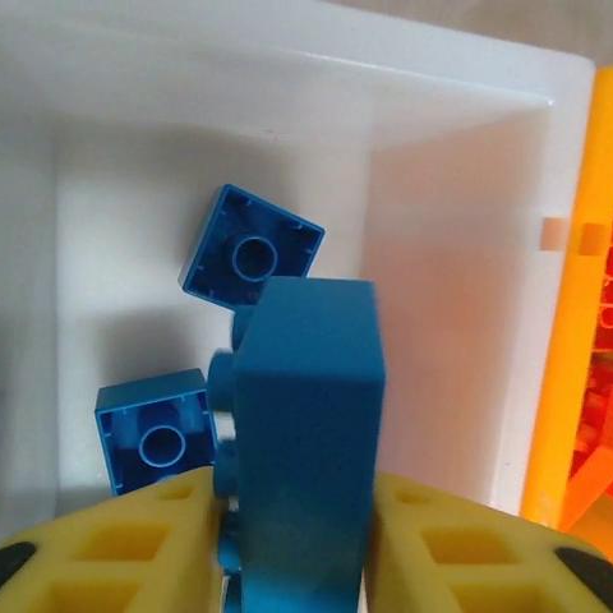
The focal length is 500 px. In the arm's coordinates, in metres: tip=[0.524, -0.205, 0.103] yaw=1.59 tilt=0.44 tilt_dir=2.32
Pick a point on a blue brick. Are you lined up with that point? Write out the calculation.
Blue brick: pixel (309, 409)
Where the gripper would land: (296, 494)
Gap right in the picture: about -0.006 m, ignoring height (the point only appears right of the landing spot because of the viewpoint)
Gap up in the picture: about 0.026 m
Picture right, in the arm's axes = (cos(yaw), sin(yaw)) = (cos(1.59), sin(1.59)) = (-0.019, 1.000)
Picture up, in the arm's axes = (-sin(yaw), cos(yaw)) = (-1.000, -0.019)
Move = gap right * picture right + gap up * picture up = -0.006 * (-0.019, 1.000) + 0.026 * (-1.000, -0.019) = (-0.026, -0.006) m
Goal = tip + move = (0.524, -0.205) + (-0.026, -0.006) = (0.498, -0.211) m
Length of the move = sqrt((-0.026)^2 + (-0.006)^2) = 0.027 m
Lined up (within 0.02 m)? 0.027 >= 0.02, so no
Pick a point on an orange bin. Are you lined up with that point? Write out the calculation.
Orange bin: pixel (562, 321)
Where the gripper would land: (296, 494)
Gap right in the picture: about 0.062 m
Gap up in the picture: about 0.030 m
Picture right, in the arm's axes = (cos(yaw), sin(yaw)) = (cos(1.59), sin(1.59)) = (-0.019, 1.000)
Picture up, in the arm's axes = (-sin(yaw), cos(yaw)) = (-1.000, -0.019)
Move = gap right * picture right + gap up * picture up = 0.062 * (-0.019, 1.000) + 0.030 * (-1.000, -0.019) = (-0.031, 0.061) m
Goal = tip + move = (0.524, -0.205) + (-0.031, 0.061) = (0.493, -0.144) m
Length of the move = sqrt((-0.031)^2 + 0.061^2) = 0.068 m
Lined up (within 0.02 m)? 0.068 >= 0.02, so no
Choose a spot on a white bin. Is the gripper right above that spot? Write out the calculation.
White bin: pixel (454, 192)
Where the gripper would land: (296, 494)
Gap right in the picture: about 0.052 m
Gap up in the picture: about 0.058 m
Picture right, in the arm's axes = (cos(yaw), sin(yaw)) = (cos(1.59), sin(1.59)) = (-0.019, 1.000)
Picture up, in the arm's axes = (-sin(yaw), cos(yaw)) = (-1.000, -0.019)
Move = gap right * picture right + gap up * picture up = 0.052 * (-0.019, 1.000) + 0.058 * (-1.000, -0.019) = (-0.059, 0.051) m
Goal = tip + move = (0.524, -0.205) + (-0.059, 0.051) = (0.465, -0.154) m
Length of the move = sqrt((-0.059)^2 + 0.051^2) = 0.078 m
Lined up (within 0.02 m)? 0.078 >= 0.02, so no
